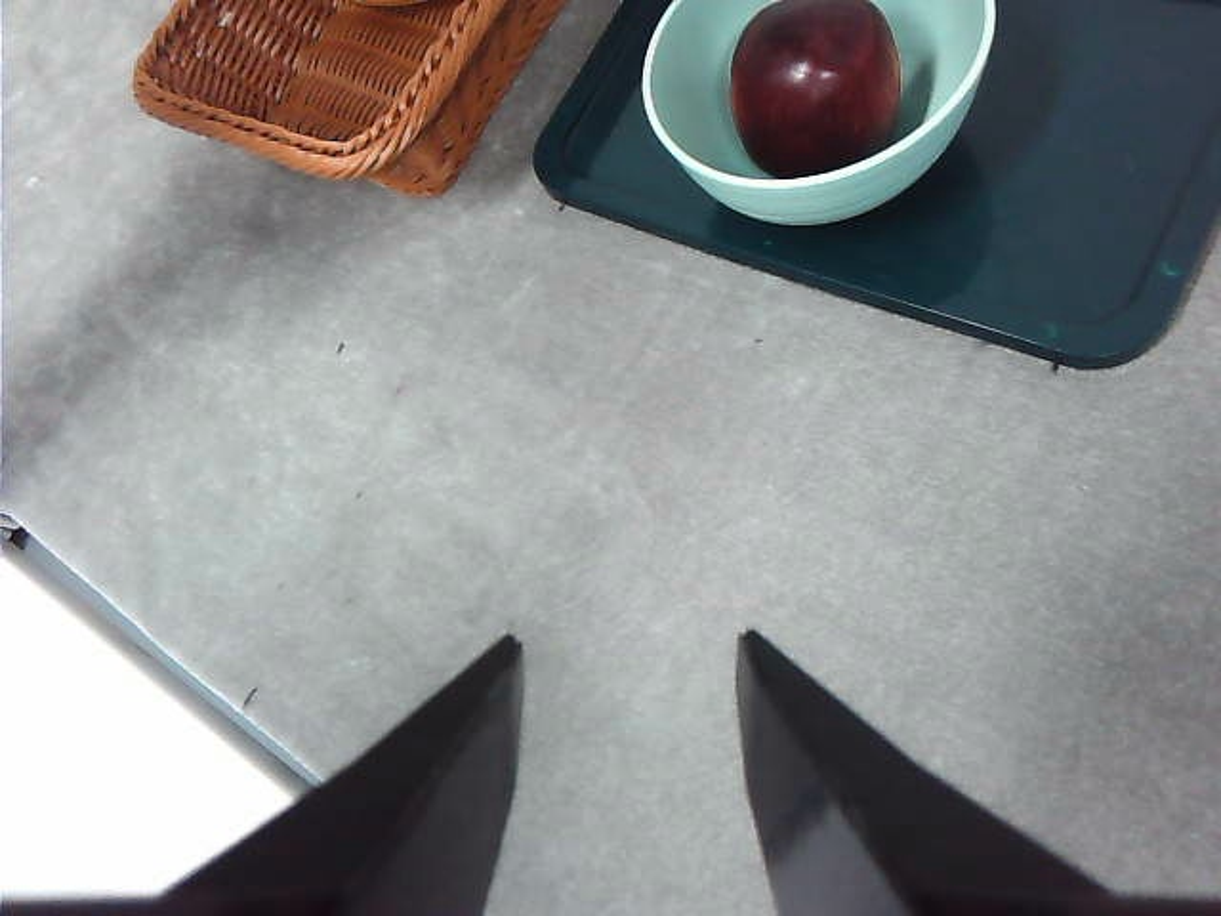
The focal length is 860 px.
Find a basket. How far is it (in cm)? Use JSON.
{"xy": [327, 79], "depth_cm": 46.0}
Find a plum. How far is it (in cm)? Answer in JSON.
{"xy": [815, 81], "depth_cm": 29.1}
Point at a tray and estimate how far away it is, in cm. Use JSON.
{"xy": [1069, 229], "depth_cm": 30.2}
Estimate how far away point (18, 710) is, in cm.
39.0
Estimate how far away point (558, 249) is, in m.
0.380
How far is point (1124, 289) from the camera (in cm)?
28.8
